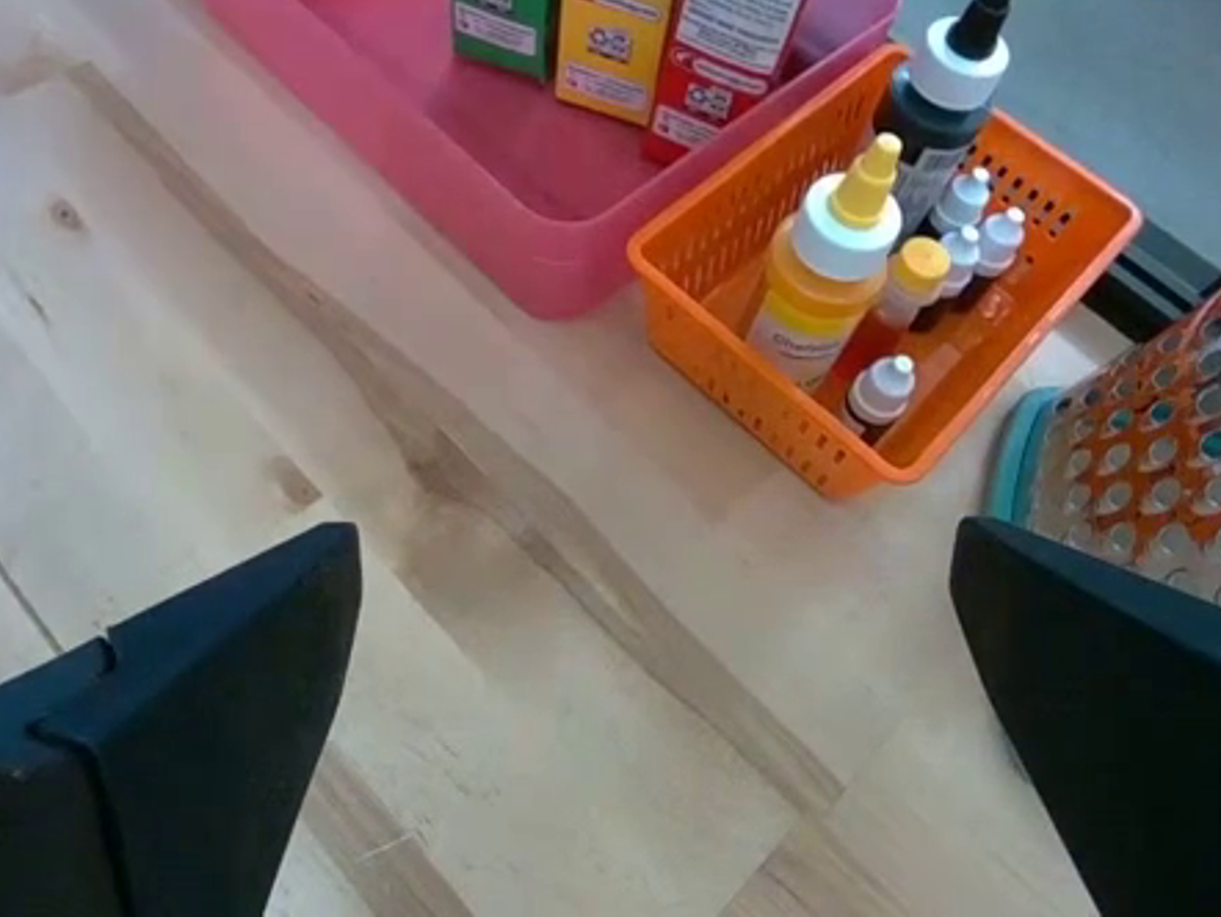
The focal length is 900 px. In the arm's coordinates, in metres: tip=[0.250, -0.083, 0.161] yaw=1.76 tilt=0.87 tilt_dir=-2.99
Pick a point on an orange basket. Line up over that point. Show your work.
Orange basket: pixel (700, 244)
Where the gripper would land: (605, 771)
Gap right in the image ≈ 0.032 m
Gap up in the image ≈ 0.165 m
Image right, in the arm's axes = (cos(yaw), sin(yaw)) = (cos(1.76), sin(1.76)) = (-0.188, 0.982)
Image up, in the arm's axes = (-sin(yaw), cos(yaw)) = (-0.982, -0.188)
Move = gap right × image right + gap up × image up = 0.032 × (-0.188, 0.982) + 0.165 × (-0.982, -0.188) = (-0.168, 0.000) m
Goal = tip + move = (0.250, -0.083) + (-0.168, 0.000) = (0.082, -0.083) m
Length of the move = √((-0.168)² + 0.000²) = 0.168 m
Lined up before moving (within 0.02 m)? 0.168 ≥ 0.02, so no
